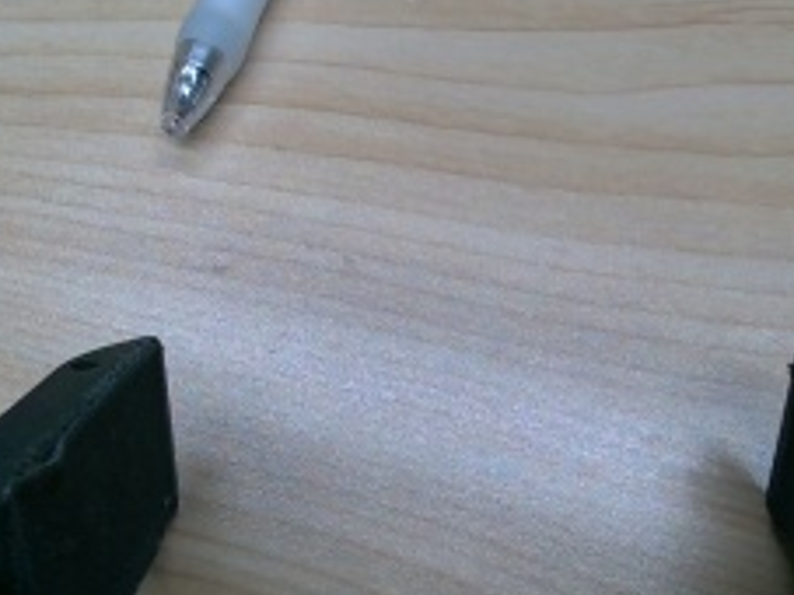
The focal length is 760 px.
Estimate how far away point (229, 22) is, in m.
0.130
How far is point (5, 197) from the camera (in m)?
0.124
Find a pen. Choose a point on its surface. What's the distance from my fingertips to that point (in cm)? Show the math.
Where the fingertips would meet: at (468, 404), depth: about 11.2 cm
Pen: at (225, 26), depth: about 12.9 cm
Ahead = object depth - fingertip depth = 12.9 - 11.2 = 1.7 cm
Right of the fingertips: about -4.0 cm
Down from the fingertips: about -6.4 cm
Total distance = sqrt(ahead^2 + right^2 + down^2) = sqrt(1.7^2 + (-4.0)^2 + (-6.4)^2) = 7.7 cm
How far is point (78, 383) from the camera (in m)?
0.077
